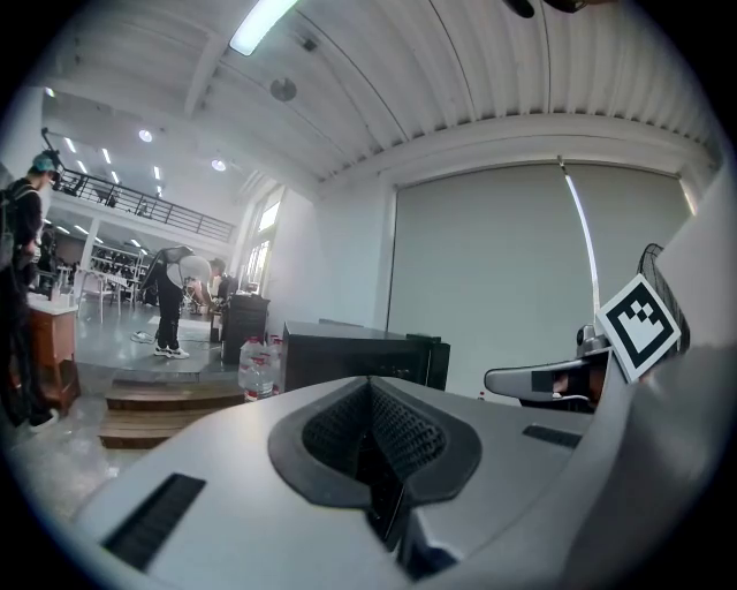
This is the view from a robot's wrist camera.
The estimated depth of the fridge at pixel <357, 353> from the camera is 43.5 centimeters.
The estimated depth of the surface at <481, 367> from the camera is 124.4 centimeters.
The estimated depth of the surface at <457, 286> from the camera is 148.0 centimeters.
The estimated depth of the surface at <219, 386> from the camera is 126.5 centimeters.
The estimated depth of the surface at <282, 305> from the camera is 259.4 centimeters.
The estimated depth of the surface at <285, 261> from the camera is 280.8 centimeters.
